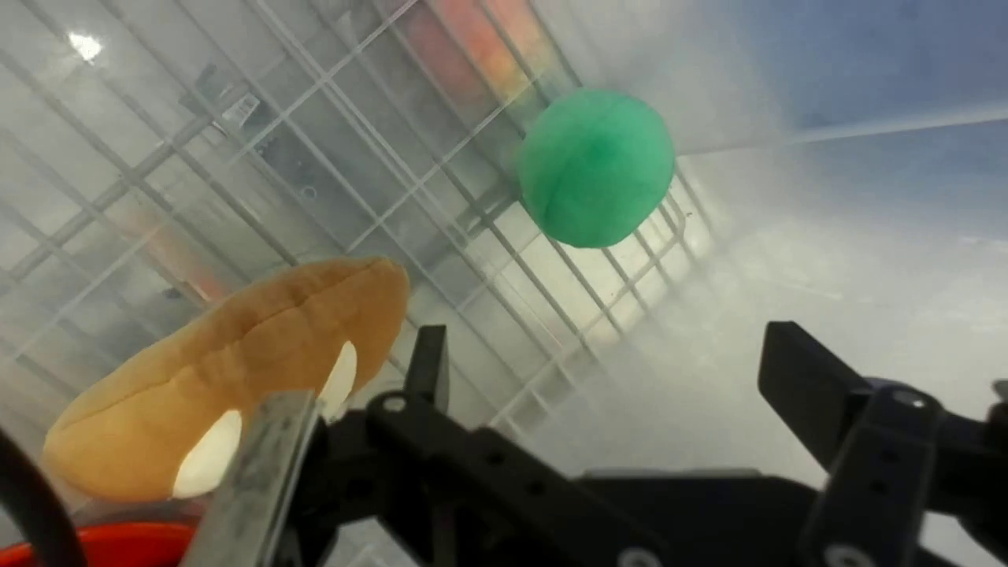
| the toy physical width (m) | 0.065 |
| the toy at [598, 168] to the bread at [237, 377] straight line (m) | 0.158 |
